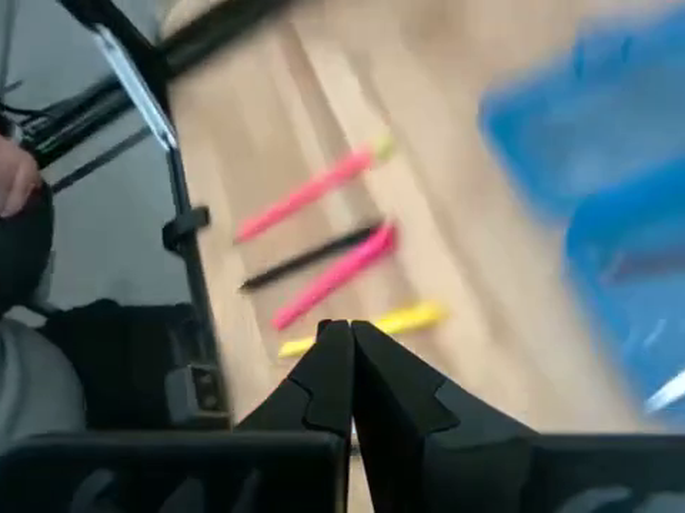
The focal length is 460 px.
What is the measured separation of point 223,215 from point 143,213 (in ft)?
0.371

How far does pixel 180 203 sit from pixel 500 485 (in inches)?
19.38

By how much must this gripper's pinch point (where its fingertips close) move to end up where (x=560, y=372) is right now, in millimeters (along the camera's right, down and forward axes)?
(141, 57, 205)

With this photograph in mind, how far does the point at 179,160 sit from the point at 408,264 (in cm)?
30.1

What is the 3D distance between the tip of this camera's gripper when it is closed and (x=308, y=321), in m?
0.282

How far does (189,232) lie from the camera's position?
0.466 m

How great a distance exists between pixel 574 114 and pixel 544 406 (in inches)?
8.83

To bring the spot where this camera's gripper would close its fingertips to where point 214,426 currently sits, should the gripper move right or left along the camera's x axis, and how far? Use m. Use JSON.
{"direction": "left", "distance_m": 0.104}

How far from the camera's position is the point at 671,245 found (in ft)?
1.047

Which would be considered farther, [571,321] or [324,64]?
[324,64]

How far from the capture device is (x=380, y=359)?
0.084 meters

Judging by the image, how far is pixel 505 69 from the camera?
41.5 centimetres

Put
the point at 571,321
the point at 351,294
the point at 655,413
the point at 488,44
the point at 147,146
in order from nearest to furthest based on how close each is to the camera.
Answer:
the point at 655,413 → the point at 571,321 → the point at 351,294 → the point at 488,44 → the point at 147,146

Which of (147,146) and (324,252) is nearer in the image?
(324,252)

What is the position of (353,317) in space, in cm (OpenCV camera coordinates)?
(0.8, 4.9, 37.7)

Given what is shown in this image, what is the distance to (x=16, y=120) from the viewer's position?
59.4cm

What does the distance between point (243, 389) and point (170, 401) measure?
6.2cm

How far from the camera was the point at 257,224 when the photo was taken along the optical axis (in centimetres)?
44.1

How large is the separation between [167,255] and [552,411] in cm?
37.1

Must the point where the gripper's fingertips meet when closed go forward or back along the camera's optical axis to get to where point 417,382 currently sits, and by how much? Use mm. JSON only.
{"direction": "back", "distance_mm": 35}

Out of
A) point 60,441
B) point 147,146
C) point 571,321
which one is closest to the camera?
point 60,441

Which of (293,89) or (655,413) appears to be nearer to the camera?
(655,413)

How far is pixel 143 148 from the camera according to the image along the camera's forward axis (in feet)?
1.790

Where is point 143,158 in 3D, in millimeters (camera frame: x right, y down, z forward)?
(-241, -118, 539)

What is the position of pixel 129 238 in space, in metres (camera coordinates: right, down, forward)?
(-0.239, -0.020, 0.498)

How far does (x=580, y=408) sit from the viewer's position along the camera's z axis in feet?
0.997

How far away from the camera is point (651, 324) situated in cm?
30.7
